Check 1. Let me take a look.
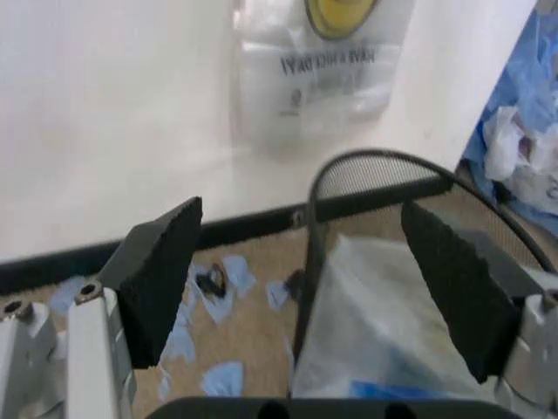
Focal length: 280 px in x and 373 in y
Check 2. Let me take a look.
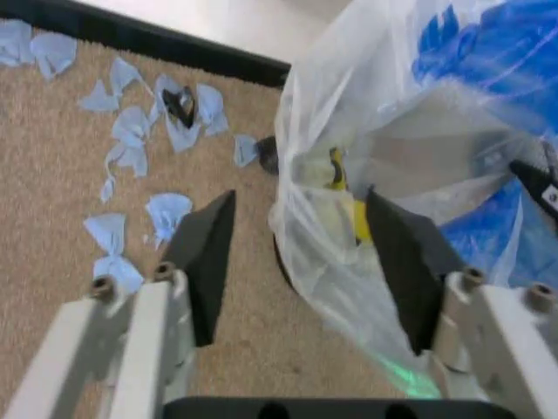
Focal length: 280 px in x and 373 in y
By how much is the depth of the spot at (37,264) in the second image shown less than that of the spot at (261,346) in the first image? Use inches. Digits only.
5.0
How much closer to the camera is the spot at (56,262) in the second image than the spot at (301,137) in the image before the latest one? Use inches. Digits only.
4.4
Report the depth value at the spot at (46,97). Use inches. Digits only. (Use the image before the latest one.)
13.6
